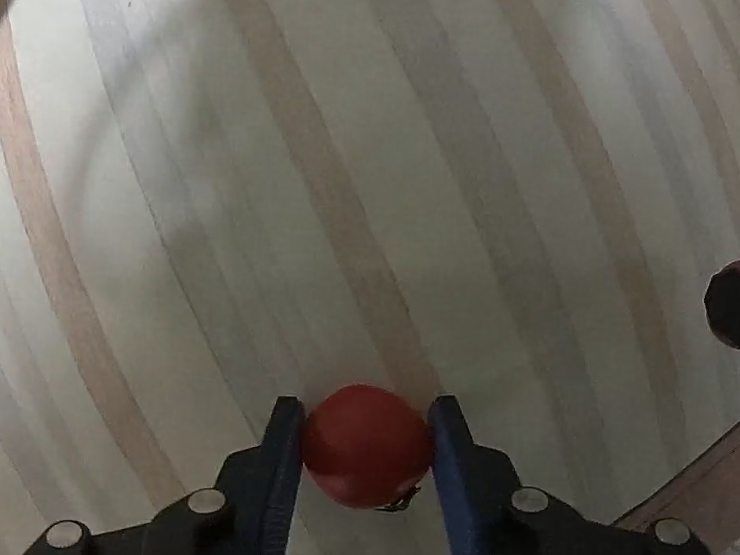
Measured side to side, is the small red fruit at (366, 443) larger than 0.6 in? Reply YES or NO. YES
